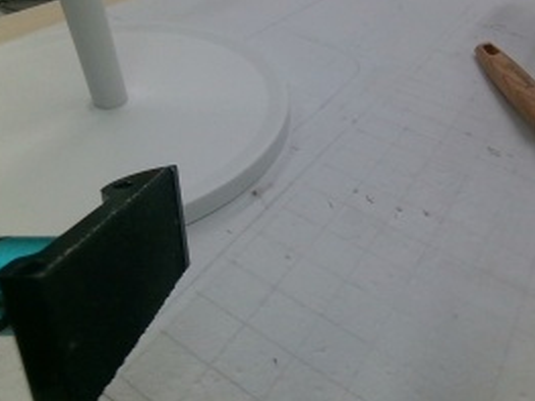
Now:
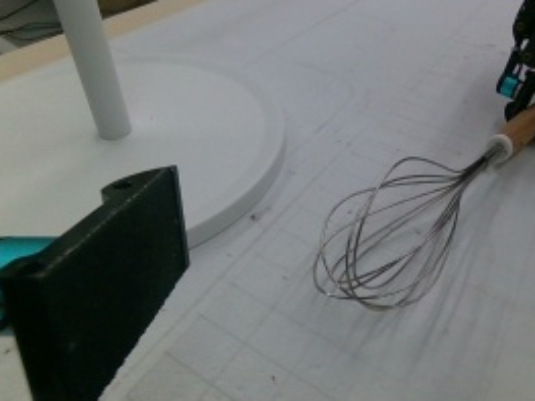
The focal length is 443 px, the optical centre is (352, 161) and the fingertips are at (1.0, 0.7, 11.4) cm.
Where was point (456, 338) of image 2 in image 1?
[466, 324]
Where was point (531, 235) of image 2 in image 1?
out of view
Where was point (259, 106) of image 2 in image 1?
[262, 79]
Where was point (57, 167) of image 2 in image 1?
[50, 136]
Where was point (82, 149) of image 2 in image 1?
[75, 118]
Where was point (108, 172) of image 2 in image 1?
[104, 141]
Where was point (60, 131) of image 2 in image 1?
[51, 98]
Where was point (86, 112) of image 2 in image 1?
[80, 81]
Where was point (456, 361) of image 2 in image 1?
[466, 347]
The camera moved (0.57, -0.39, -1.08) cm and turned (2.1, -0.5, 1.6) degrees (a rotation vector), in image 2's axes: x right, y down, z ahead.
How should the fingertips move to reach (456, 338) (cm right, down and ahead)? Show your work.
Same point in image 1: (466, 324)
Lens distortion: small
Without the rotation = (466, 324) rotated by (-2.1, 0.5, -1.6) degrees = (477, 340)
Shift in x = 477 − 456 = 21 px
Pixels from centre = 477 − 352 = 125 px
Depth = (focal length × move right − pixels from centre × move ahead) ÷ shift = (443 × 0.57 − 125 × (-1.08)) ÷ 21 = (252.51 − (-135)) ÷ 21 = 387.51 ÷ 21 = 18.5 cm
Right of the camera = (x − centre x) × depth ÷ focal length = (456 − 352) × 18.5 ÷ 443 = 4.3 cm
Down from the camera = (y − centre y) × depth ÷ focal length = (338 − 161) × 18.5 ÷ 443 = 7.4 cm
From the fingertips = (right, down, depth) − fingertips = (4.3, 7.4, 18.5) − (1.0, 0.7, 11.4) = (3.3, 6.7, 7.1) cm
Between the fingers? no
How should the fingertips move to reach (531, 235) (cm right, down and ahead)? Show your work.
Same point in image 1: out of view, so can't triangulate
Estimated depth ≈ 24.5 cm
Right of the camera = (x − centre x) × depth ÷ focal length = (531 − 352) × 24.5 ÷ 443 = 9.9 cm
Down from the camera = (y − centre y) × depth ÷ focal length = (235 − 161) × 24.5 ÷ 443 = 4.1 cm
From the fingertips = (right, down, depth) − fingertips = (9.9, 4.1, 24.5) − (1.0, 0.7, 11.4) = (8.9, 3.4, 13.1) cm
Between the fingers? no
